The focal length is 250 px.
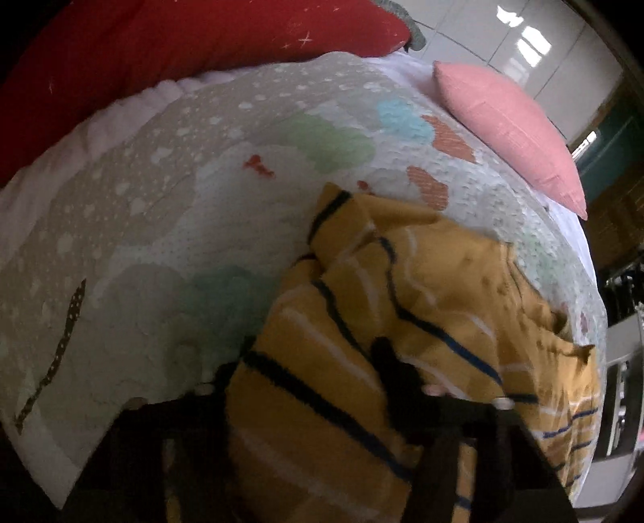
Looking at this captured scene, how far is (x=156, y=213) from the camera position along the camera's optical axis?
0.411ft

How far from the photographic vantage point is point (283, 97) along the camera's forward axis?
210mm

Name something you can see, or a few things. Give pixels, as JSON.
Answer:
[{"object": "pink cushion", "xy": [511, 133]}]

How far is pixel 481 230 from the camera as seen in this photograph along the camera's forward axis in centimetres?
20.9

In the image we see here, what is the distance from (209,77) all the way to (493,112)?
438 millimetres

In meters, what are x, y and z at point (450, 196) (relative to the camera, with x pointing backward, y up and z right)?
(-0.216, 0.081, 0.135)

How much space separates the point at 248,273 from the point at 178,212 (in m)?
0.061

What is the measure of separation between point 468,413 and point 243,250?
130mm

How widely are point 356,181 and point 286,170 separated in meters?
0.056

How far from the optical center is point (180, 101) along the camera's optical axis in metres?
0.170

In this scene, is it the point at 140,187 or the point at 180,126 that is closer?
the point at 140,187

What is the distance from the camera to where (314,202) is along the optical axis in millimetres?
161

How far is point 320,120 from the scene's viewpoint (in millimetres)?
208

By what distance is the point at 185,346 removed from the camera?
10.4cm

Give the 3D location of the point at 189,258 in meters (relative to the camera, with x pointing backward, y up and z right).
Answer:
(-0.122, 0.010, -0.069)

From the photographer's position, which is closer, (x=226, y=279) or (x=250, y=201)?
(x=226, y=279)

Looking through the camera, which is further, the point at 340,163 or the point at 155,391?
the point at 340,163

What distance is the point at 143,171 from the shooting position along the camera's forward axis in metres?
0.133
